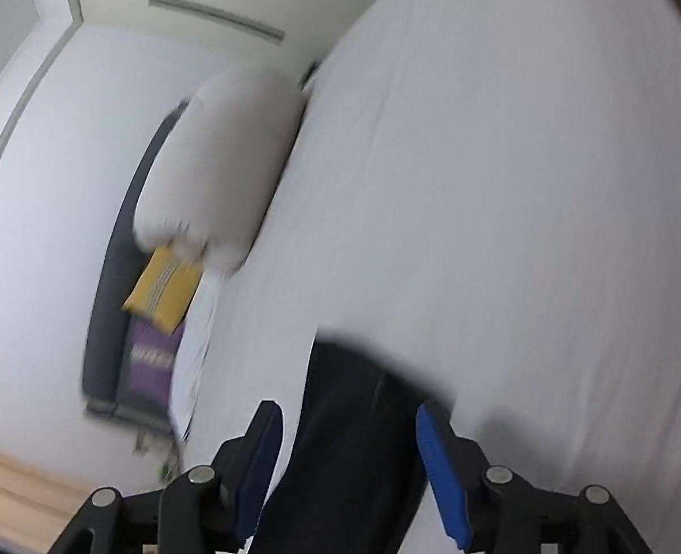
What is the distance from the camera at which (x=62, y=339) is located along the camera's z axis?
5.696ft

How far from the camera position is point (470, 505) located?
64 millimetres

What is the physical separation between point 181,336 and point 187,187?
1083mm

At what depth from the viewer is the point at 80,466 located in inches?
68.60

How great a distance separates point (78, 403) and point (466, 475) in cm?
257.3

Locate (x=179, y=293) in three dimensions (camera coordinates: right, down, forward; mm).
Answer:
(-884, 75, 1811)

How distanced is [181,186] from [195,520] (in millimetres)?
1020

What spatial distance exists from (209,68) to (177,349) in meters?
1.904

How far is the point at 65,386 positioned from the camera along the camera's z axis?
1734 millimetres

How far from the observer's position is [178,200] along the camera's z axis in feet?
3.037

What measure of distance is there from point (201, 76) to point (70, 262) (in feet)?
4.945

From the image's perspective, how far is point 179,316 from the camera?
1759 millimetres

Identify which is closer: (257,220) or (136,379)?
(257,220)

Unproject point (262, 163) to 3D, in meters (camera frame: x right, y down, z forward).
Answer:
(-0.223, -0.331, 0.974)

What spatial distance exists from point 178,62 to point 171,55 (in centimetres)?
9.9

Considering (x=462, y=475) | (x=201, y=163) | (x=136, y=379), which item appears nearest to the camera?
(x=462, y=475)

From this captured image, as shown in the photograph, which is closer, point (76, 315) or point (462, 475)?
point (462, 475)

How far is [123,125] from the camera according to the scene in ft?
6.124

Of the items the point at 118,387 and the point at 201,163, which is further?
the point at 118,387

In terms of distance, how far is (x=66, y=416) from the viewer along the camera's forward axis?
5.667 ft

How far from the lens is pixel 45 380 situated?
65.70 inches

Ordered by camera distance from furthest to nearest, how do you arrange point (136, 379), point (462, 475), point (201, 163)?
point (136, 379) → point (201, 163) → point (462, 475)

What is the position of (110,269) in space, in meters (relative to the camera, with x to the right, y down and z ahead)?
(-1.381, -0.081, 1.809)
